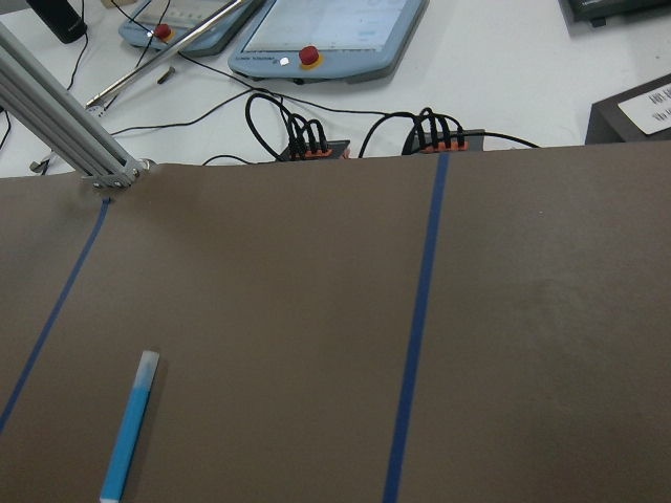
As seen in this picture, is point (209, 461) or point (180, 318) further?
point (180, 318)

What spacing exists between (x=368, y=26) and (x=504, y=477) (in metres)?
0.608

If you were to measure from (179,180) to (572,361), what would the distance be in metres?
0.450

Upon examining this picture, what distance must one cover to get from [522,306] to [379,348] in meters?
0.119

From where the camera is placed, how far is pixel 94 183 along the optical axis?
0.616 m

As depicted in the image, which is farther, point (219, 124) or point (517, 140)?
point (219, 124)

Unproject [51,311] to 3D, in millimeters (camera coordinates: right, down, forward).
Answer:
(-322, 70, 548)

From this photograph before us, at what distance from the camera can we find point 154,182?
1.922 feet

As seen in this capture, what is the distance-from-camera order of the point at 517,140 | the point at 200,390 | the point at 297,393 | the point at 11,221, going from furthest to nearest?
the point at 11,221 → the point at 517,140 → the point at 200,390 → the point at 297,393

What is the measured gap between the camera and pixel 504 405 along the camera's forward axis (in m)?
0.352

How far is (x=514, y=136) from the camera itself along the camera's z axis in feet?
1.848

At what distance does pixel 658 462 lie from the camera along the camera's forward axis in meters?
0.307

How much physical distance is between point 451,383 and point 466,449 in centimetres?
4.7

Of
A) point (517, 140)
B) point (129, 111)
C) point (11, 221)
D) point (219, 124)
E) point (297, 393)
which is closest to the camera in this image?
point (297, 393)

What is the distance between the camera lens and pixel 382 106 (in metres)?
0.660

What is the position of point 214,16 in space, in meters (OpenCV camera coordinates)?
(-0.200, -0.385, 0.796)

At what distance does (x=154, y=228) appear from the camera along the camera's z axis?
55.2cm

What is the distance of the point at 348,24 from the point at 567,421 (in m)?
0.608

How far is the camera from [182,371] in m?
0.456

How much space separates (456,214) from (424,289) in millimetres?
76

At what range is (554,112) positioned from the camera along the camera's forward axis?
562 mm

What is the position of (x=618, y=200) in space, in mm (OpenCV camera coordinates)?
(227, -40, 388)
